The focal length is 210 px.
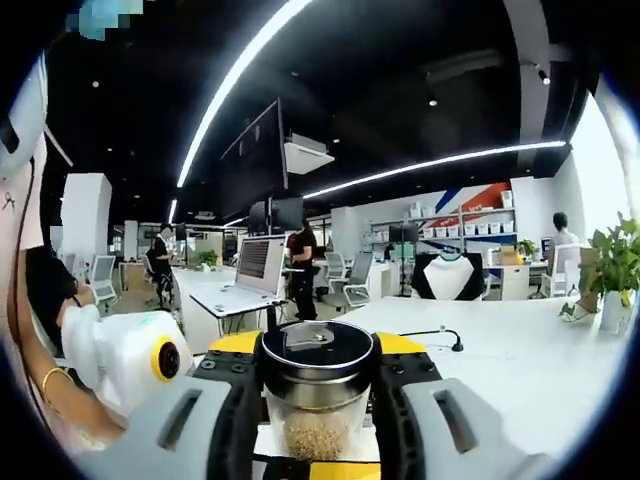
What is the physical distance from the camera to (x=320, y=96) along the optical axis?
2251mm

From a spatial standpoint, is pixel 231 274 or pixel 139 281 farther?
pixel 139 281

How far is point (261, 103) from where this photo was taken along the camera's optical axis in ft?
7.664

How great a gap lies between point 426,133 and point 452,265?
2.711 meters

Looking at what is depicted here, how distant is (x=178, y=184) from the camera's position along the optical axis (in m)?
4.050

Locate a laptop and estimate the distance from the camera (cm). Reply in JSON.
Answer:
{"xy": [250, 272], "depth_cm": 87.9}

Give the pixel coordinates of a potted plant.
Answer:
[612,268]

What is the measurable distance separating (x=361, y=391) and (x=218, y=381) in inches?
2.50

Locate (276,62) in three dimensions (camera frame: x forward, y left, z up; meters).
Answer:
(1.655, 0.443, 1.916)

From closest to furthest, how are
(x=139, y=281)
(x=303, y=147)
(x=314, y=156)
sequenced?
(x=303, y=147) < (x=314, y=156) < (x=139, y=281)

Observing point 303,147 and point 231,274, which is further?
point 303,147

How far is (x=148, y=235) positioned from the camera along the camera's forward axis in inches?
184.18

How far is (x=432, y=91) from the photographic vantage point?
1827 mm

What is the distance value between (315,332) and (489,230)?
16.470 ft

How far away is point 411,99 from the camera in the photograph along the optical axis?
208.3 centimetres

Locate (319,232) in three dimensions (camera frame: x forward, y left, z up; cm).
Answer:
(629.6, -6.3, 19.9)

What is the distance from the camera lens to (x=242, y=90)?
2043mm

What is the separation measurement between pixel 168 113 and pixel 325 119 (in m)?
2.356

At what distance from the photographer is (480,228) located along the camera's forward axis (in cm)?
363.9
